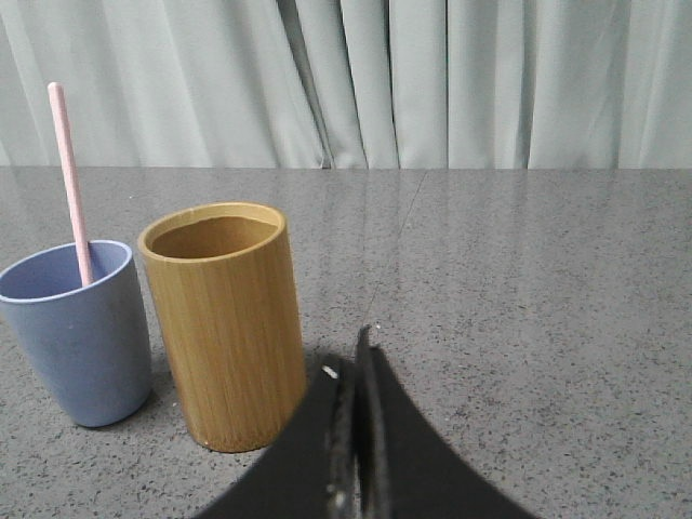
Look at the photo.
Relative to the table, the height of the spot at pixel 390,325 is 0 millimetres.
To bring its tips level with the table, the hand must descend 166 millimetres.
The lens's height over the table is 245 millimetres.
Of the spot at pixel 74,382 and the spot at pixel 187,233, the spot at pixel 74,382 is lower.
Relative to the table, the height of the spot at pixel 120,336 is 65 millimetres.
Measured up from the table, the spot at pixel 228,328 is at 89 millimetres.
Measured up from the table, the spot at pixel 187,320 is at 95 millimetres.
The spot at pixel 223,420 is 26 millimetres above the table.
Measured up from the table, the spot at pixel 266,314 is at 90 millimetres.
